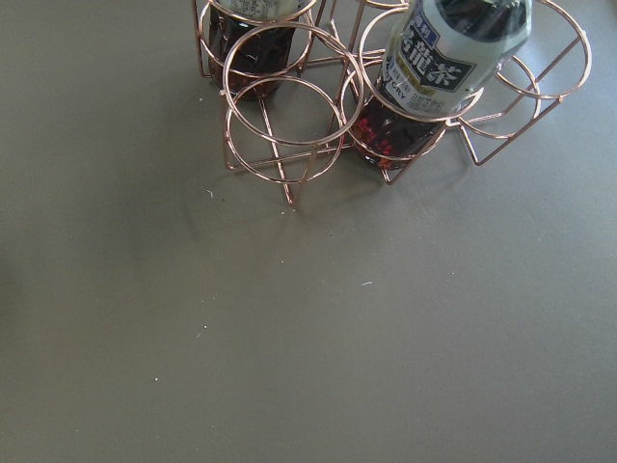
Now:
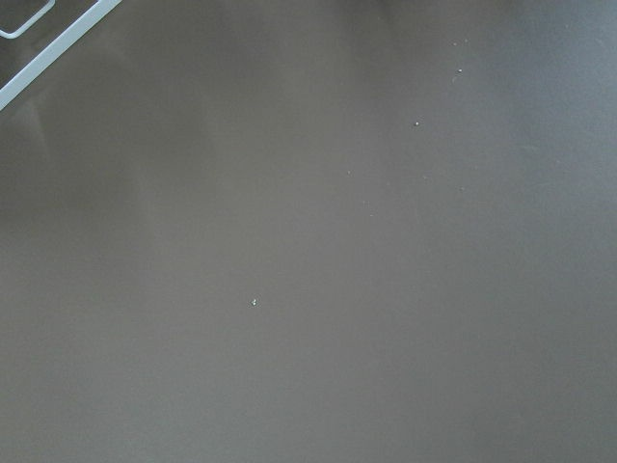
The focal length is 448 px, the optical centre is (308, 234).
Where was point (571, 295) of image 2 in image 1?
out of view
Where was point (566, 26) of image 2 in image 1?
[306, 289]
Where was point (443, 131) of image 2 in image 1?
[183, 387]
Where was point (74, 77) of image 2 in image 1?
out of view
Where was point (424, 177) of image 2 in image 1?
[158, 436]
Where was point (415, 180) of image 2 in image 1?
[148, 439]
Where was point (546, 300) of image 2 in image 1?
out of view
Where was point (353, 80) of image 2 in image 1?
[97, 332]
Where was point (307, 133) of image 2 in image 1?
[39, 386]
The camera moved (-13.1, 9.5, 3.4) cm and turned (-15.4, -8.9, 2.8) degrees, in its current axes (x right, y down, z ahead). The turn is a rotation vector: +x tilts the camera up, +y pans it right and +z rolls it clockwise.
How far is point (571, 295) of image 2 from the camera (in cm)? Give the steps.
In image 1: out of view, so can't triangulate
Depth by eye ≈ 31.9 cm
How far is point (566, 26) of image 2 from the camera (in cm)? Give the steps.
In image 1: (306, 289)
Lens distortion: small
Corrected for the turn = (306, 289) rotated by (15.4, 8.9, -2.8) degrees = (376, 166)
Disparity in x = 376 - 566 = -190 px
Pixels from centre = 376 - 308 = 68 px
Depth = (focal length × move right - pixels from centre × move ahead) / disparity = (448 × (-13.1) - 68 × 3.4) / (-190) = (-5868.8 - 231.2) / (-190) = -6100 / (-190) = 32.1 cm
